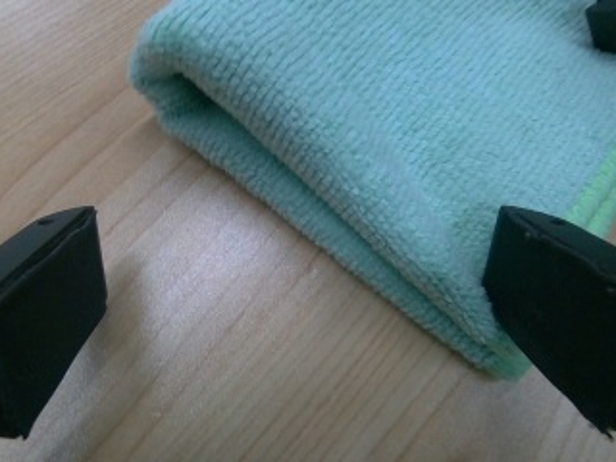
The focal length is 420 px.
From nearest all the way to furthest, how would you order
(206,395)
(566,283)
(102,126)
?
(566,283), (206,395), (102,126)

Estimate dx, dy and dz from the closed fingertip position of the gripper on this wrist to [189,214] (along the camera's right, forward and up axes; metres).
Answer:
(-0.026, 0.002, 0.000)

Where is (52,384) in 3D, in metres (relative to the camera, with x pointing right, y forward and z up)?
(-0.045, 0.069, -0.027)

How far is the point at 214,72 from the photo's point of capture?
0.294ft

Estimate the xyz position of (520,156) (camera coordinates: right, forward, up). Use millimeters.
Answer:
(51, 107, 18)

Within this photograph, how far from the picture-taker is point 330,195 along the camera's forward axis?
3.51 inches

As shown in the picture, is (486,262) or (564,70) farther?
(564,70)

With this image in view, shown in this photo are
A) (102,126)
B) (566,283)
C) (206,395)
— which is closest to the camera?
(566,283)

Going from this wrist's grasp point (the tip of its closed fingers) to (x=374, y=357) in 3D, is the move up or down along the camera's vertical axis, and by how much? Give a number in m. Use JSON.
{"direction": "down", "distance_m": 0.035}

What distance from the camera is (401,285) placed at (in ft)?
0.347

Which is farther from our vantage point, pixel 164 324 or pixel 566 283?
pixel 164 324

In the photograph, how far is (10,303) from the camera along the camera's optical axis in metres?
0.058

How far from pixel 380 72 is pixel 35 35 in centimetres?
10.8

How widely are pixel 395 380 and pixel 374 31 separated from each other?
8.3cm

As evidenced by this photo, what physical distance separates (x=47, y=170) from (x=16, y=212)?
1.4cm

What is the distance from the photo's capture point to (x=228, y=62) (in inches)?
3.52

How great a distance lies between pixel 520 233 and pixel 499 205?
0.019 meters

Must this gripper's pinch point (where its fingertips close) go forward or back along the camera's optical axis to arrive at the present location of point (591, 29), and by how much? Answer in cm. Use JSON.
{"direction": "forward", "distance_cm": 2.1}

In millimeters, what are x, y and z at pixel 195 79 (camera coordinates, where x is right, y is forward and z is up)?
(-24, 87, 32)

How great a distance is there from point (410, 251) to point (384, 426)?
0.042m

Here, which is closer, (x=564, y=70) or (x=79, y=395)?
(x=79, y=395)

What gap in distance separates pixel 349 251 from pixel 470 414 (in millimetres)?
48

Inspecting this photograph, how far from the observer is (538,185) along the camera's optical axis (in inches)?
4.13

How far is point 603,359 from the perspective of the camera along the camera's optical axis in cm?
6.8

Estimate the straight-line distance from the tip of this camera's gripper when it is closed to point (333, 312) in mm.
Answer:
28

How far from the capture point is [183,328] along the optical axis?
0.326 ft

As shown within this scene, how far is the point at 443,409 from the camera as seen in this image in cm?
10.1
